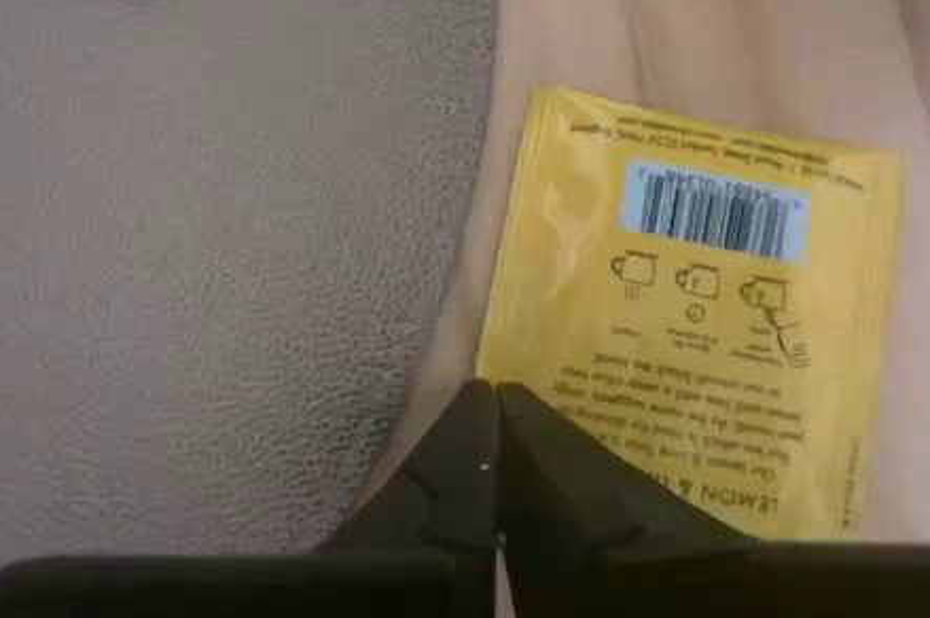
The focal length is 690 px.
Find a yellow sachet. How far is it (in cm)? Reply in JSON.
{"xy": [689, 299], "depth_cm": 9.9}
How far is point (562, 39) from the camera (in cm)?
10.2
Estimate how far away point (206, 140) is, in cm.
9.2
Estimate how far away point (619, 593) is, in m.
0.057
